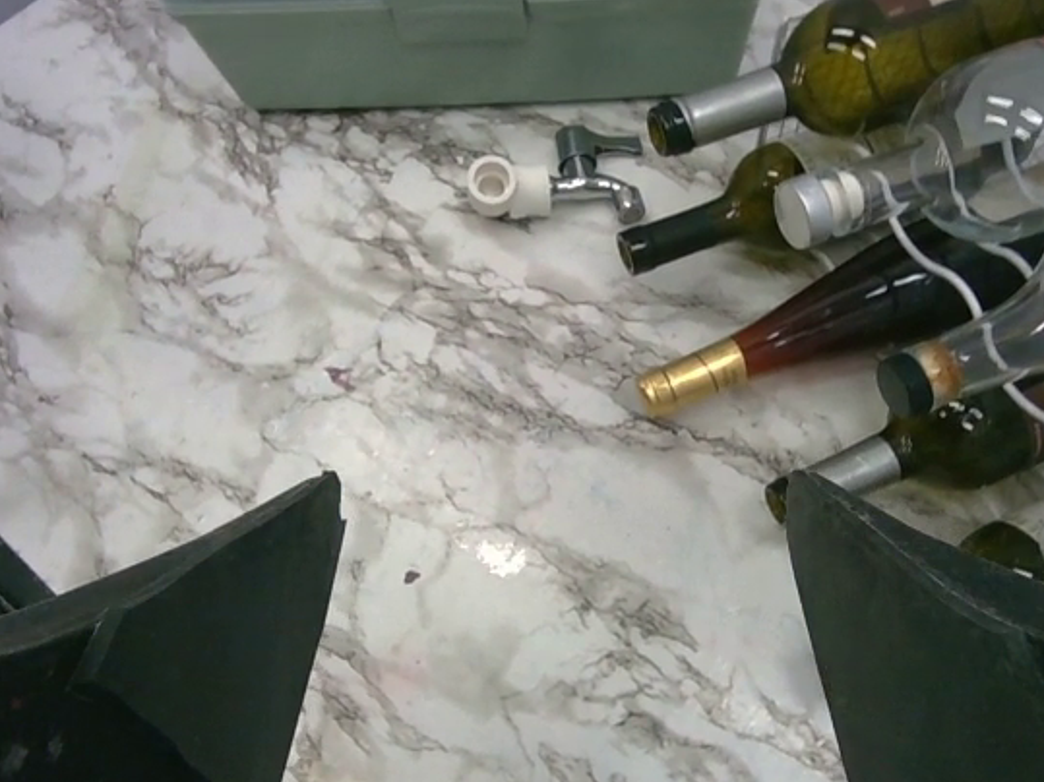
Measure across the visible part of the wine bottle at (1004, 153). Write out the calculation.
Physical size ~ 8.6 cm
Endpoints: (976, 61), (1029, 233)
Size in pixels = sqrt((1029 - 976)**2 + (233 - 61)**2) = 180 px
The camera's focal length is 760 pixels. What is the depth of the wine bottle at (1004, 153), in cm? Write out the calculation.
Depth = focal length * physical size / size in pixels = 760 * 8.6 / 180 = 36.3 cm
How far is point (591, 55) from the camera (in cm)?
55.4
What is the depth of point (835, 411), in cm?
48.2
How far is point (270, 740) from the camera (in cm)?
11.5
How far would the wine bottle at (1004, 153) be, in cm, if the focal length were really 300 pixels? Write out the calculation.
Depth = focal length * physical size / size in pixels = 300 * 8.6 / 180 = 14.3 cm
